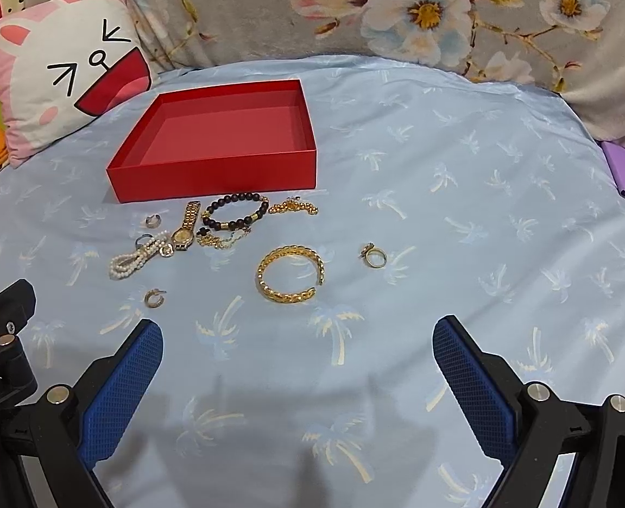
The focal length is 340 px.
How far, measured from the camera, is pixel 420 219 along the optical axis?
34.5cm

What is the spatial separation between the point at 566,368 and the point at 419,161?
31.0 cm

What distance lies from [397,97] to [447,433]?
0.51m

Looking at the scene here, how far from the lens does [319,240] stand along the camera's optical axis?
1.059 feet

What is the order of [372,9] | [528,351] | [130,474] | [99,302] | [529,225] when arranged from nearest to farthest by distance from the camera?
[130,474]
[528,351]
[99,302]
[529,225]
[372,9]

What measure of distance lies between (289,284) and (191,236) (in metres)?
0.11

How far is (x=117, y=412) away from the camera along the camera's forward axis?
7.4 cm

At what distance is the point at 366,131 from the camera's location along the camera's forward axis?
46.8 cm

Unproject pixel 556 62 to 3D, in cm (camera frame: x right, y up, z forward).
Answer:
(51.6, 38.2, 47.6)

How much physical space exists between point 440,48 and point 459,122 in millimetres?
214

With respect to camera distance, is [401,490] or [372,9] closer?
[401,490]

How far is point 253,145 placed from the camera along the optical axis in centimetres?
44.1

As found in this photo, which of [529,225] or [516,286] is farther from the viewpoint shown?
[529,225]

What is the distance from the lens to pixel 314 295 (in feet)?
0.91

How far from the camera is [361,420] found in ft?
0.68

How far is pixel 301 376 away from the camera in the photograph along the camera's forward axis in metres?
0.23

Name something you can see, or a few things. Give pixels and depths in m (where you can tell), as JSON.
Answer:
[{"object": "gold bangle", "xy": [290, 274]}, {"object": "blue bedsheet", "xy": [486, 244], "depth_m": 0.319}]

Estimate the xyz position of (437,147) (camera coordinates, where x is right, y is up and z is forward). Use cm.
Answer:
(17.9, 14.8, 43.8)
